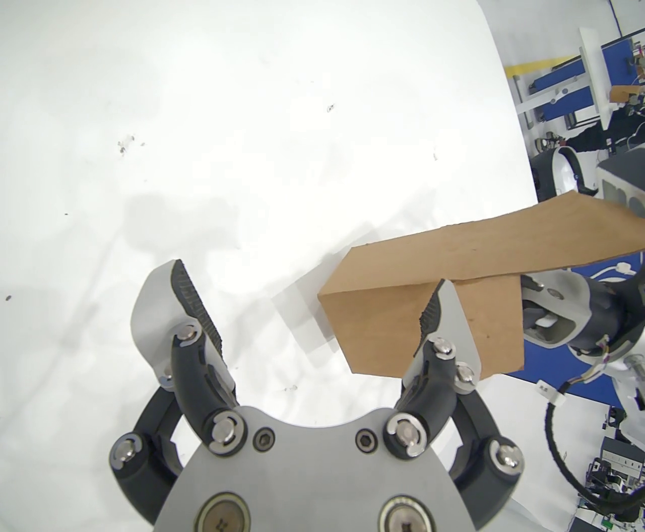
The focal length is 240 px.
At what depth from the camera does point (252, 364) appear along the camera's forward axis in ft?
0.637

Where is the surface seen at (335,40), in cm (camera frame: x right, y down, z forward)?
(2.2, -23.2, 22.8)

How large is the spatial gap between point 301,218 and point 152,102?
0.442 feet

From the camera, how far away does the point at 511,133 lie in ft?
1.349

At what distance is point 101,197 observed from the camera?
146mm

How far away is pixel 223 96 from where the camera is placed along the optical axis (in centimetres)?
18.0

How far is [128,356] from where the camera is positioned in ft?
0.504

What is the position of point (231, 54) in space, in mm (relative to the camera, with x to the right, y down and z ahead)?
(-66, -173, 181)

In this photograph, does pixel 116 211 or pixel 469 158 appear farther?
pixel 469 158

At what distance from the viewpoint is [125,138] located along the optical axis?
0.495 feet

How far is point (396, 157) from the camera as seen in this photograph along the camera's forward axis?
0.887ft

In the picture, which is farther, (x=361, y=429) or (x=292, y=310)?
(x=292, y=310)

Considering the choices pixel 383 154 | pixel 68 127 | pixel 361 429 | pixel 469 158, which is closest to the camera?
pixel 361 429

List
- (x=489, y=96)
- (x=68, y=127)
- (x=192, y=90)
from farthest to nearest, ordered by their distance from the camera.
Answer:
(x=489, y=96) > (x=192, y=90) > (x=68, y=127)

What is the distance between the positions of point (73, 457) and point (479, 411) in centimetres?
22.9

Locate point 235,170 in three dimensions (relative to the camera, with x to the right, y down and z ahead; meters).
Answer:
(-0.061, -0.079, 0.186)

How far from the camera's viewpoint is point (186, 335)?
0.259 ft

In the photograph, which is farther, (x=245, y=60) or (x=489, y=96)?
(x=489, y=96)

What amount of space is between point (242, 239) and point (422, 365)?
15.4 cm

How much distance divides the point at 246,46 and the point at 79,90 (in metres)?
0.127

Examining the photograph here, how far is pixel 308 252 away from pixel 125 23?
0.210 meters

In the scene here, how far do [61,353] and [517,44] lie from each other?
3605mm

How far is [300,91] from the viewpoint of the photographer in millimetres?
211
